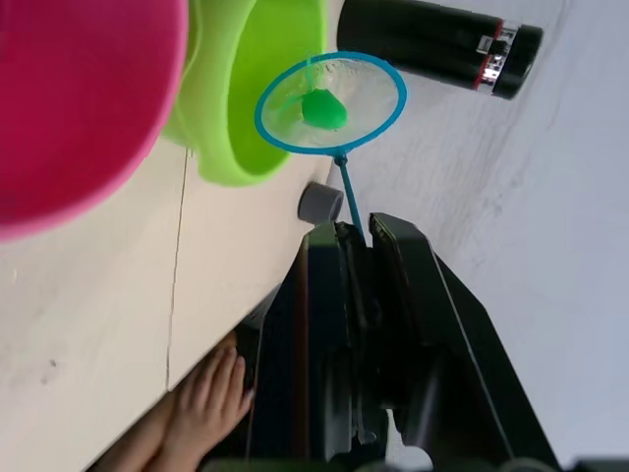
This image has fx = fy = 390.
### Width of the green toy fish please. In meters, please. A rough figure will do.
0.02

